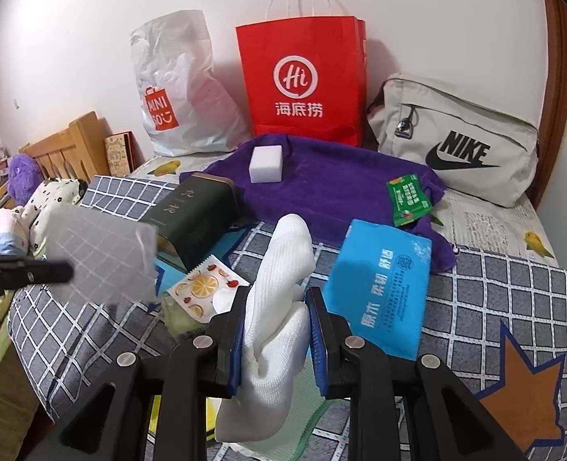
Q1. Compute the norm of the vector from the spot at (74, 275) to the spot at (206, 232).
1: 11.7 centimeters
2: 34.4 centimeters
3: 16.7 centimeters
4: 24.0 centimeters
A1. 3

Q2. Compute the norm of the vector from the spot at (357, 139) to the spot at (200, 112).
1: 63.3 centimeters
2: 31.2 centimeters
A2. 2

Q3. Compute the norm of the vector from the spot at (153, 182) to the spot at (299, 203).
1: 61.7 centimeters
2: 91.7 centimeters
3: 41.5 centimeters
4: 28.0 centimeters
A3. 4

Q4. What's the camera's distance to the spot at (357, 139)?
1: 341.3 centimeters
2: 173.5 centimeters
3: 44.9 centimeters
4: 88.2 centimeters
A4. 3

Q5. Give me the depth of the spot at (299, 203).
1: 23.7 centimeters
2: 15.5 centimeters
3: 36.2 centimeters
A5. 3

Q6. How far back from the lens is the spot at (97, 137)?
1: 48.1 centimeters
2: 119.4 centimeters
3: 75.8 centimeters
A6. 3

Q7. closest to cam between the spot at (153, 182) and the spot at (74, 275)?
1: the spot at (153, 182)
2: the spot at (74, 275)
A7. 2

